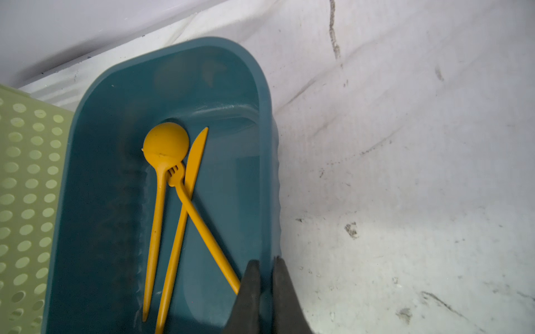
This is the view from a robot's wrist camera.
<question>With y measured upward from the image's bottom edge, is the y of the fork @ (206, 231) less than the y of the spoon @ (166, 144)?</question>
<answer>yes</answer>
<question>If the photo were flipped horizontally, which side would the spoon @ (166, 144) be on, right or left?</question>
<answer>right</answer>
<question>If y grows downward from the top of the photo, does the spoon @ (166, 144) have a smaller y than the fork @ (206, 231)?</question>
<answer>yes</answer>
